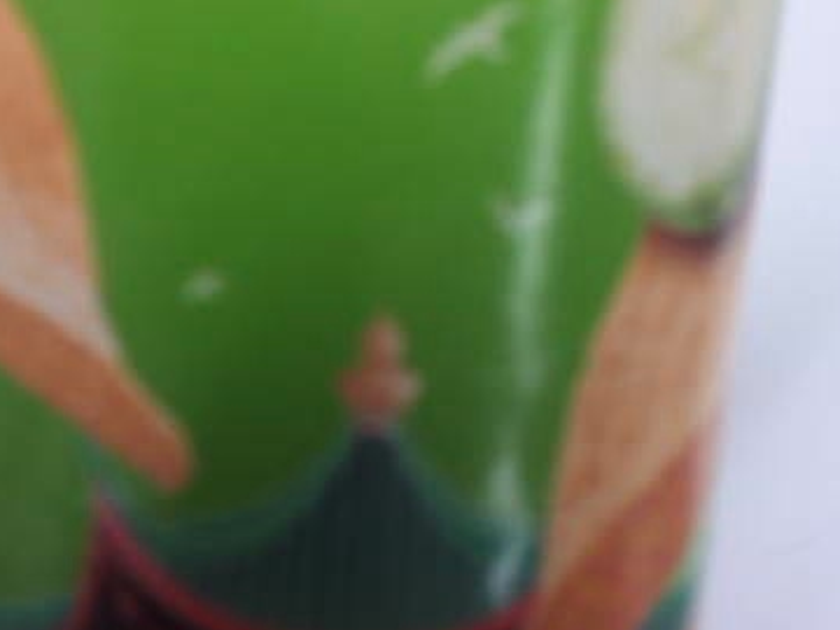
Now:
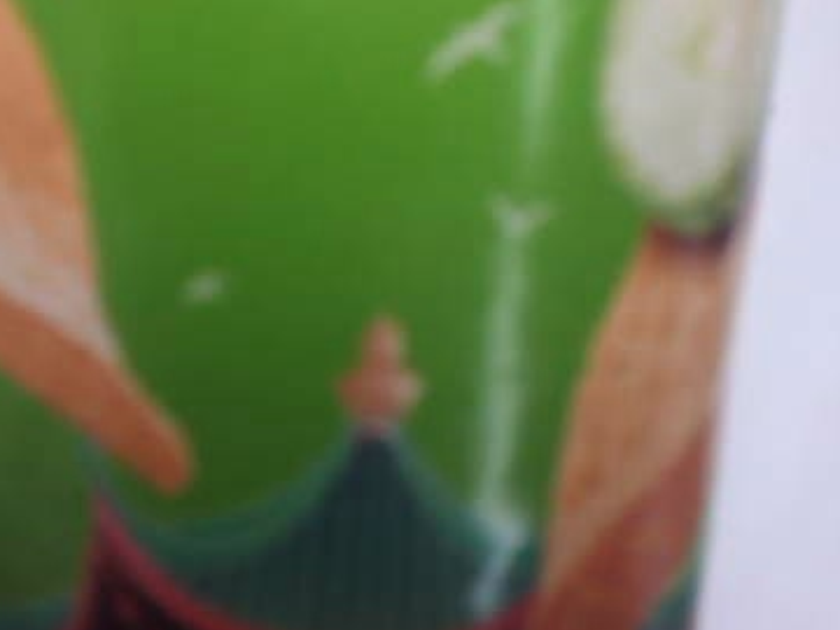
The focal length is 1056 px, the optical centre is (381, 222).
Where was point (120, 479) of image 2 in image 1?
moved
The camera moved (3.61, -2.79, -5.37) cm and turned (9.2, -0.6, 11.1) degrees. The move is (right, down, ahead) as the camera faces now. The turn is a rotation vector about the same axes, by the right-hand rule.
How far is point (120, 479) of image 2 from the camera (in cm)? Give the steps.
Match in image 1: it moved, so can't triangulate
Estimated depth ~ 4.5 cm
